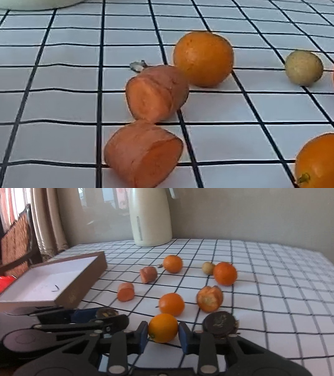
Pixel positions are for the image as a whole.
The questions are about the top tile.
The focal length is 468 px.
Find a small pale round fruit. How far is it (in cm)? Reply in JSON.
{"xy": [303, 67], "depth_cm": 32.1}
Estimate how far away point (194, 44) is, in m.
0.299
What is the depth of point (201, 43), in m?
0.299
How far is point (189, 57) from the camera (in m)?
0.298
